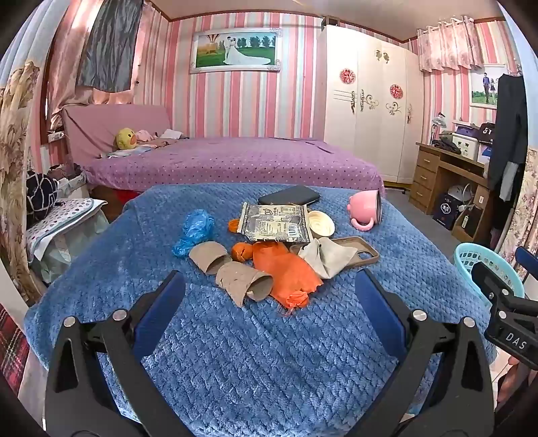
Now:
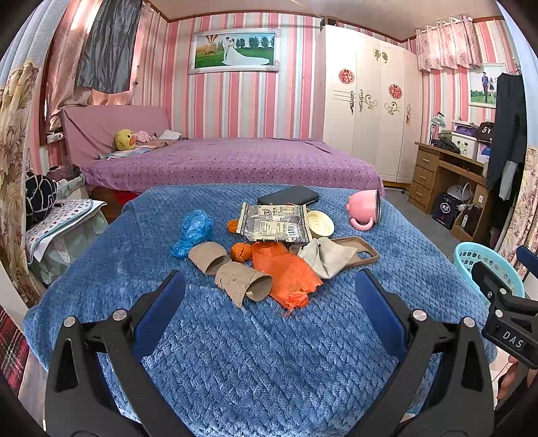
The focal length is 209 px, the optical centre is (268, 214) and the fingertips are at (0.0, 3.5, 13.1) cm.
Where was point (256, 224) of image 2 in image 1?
[257, 224]
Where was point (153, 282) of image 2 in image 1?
[154, 281]
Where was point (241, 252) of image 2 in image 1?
[242, 252]
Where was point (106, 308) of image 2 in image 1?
[107, 307]
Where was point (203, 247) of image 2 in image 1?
[204, 247]
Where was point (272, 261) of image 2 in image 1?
[273, 260]
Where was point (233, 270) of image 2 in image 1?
[234, 269]
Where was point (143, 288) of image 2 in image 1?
[144, 287]
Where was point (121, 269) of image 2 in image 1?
[122, 268]
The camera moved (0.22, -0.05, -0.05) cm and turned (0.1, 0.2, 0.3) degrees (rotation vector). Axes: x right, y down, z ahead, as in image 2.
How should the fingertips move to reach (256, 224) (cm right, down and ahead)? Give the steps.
Match in image 1: (257, 224)
Lens distortion: small
Without the rotation = (257, 224) rotated by (-0.1, -0.2, -0.3) degrees = (256, 224)
Parallax in x = 256 - 256 = 0 px, too small to triangulate
Depth ≈ 36.4 cm
Right of the camera = (x - centre x) · depth / focal length = (256 - 268) · 36.4 / 209 = -2.1 cm
Down from the camera = (y - centre y) · depth / focal length = (224 - 214) · 36.4 / 209 = 1.7 cm
From the fingertips = (right, down, depth) - fingertips = (-2.1, 1.7, 36.4) - (0.0, 3.5, 13.1) = (-2.1, -1.8, 23.3) cm
Between the fingers? no
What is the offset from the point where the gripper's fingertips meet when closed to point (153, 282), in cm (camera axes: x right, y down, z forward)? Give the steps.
Match in image 1: (154, 281)
Lens distortion: too large to triangulate
Depth ≈ 23.7 cm
Right of the camera ≈ -15.4 cm
Down from the camera ≈ 9.1 cm
From the fingertips = (right, down, depth) - fingertips = (-15.4, 9.1, 23.7) - (0.0, 3.5, 13.1) = (-15.4, 5.6, 10.6) cm
Between the fingers? no
